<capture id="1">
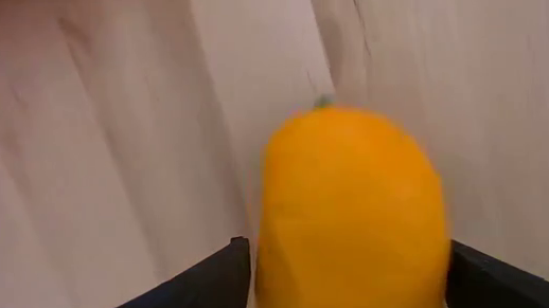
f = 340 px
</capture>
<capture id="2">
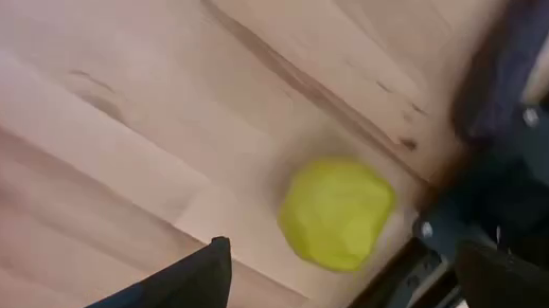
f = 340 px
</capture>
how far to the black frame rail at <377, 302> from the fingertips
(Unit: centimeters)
19.5

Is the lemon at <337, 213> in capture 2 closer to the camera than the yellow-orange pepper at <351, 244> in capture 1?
no

